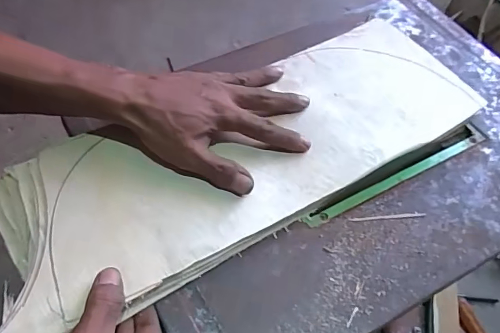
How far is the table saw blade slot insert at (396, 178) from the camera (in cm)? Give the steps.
Edges: (308, 226), (477, 131)
Real size ≈ 19.2 cm
Apparent size = √((477 − 308)² + (226 − 131)²) = 194 px
Focal length ≈ 420 px
Distance from the camera = focal length × real size ÷ apparent size = 420 × 19.2 ÷ 194 = 41.6 cm
